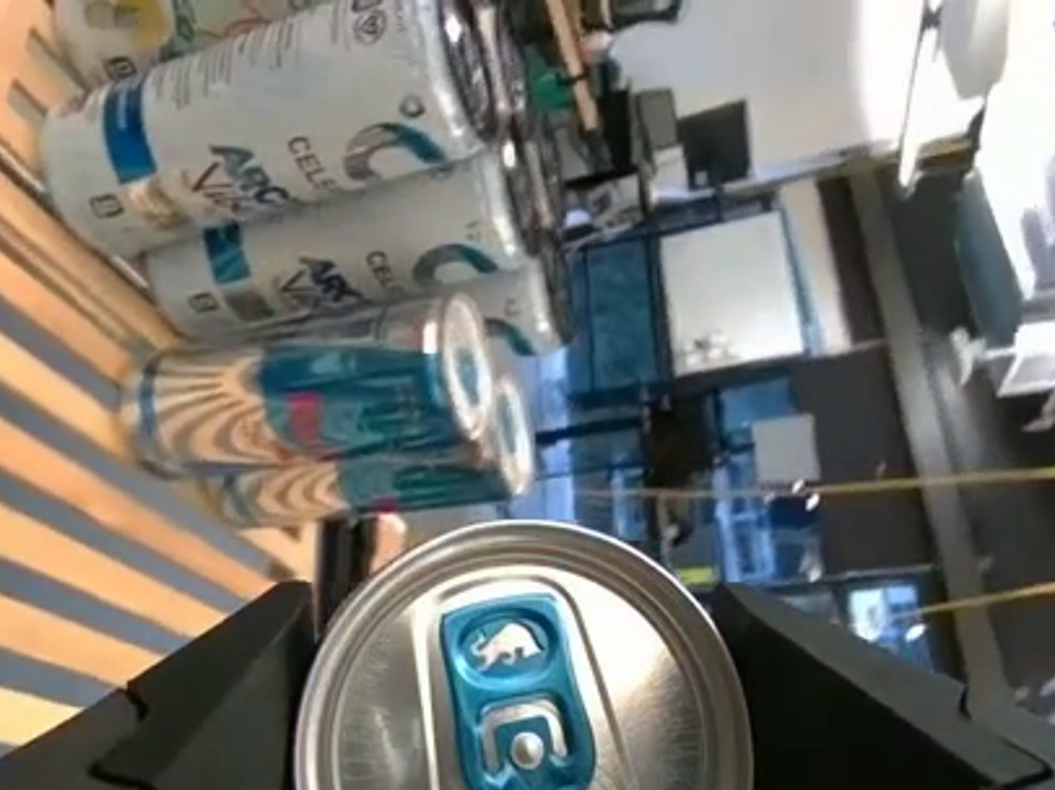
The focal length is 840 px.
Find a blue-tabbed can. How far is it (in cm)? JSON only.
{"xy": [370, 385], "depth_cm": 27.6}
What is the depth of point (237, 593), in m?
0.38
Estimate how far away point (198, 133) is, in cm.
26.2
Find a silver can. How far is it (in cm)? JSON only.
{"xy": [331, 258], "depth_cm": 30.9}
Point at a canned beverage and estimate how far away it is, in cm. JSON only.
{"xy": [526, 775], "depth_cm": 9.2}
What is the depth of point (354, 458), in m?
0.30
